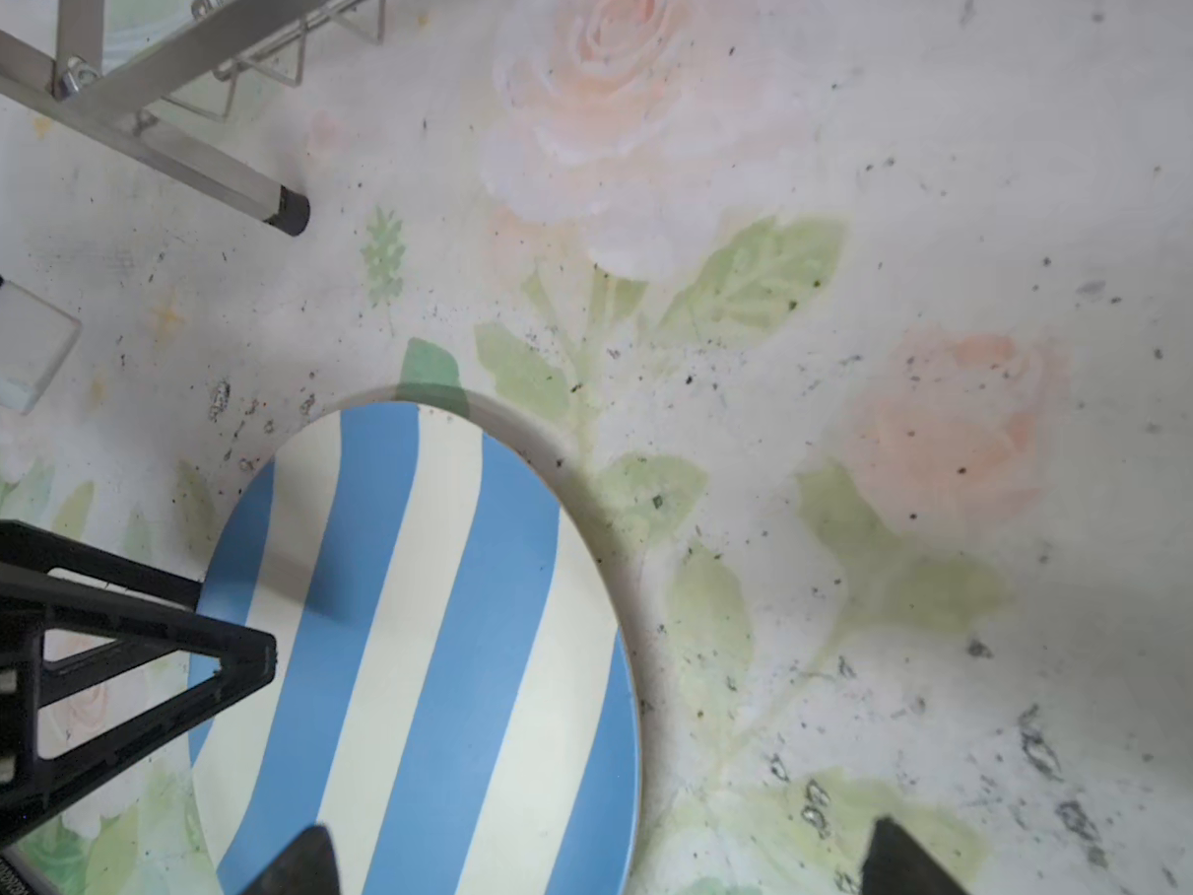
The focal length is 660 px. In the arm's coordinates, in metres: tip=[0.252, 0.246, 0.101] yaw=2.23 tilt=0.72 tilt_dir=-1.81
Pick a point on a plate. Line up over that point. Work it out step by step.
Plate: pixel (430, 676)
Spot straight below the gripper: (766, 710)
Gap right in the picture: about -0.113 m
Gap up in the picture: about -0.004 m
Picture right, in the arm's axes = (cos(yaw), sin(yaw)) = (cos(2.23), sin(2.23)) = (-0.612, 0.790)
Picture up, in the arm's axes = (-sin(yaw), cos(yaw)) = (-0.790, -0.612)
Move = gap right * picture right + gap up * picture up = -0.113 * (-0.612, 0.790) + (-0.004) * (-0.790, -0.612) = (0.072, -0.087) m
New position = tip + move = (0.252, 0.246) + (0.072, -0.087) = (0.324, 0.159) m
Distance to move = sqrt(0.072^2 + (-0.087)^2) = 0.113 m
Lined up before moving (within 0.02 m)? 0.113 >= 0.02, so no
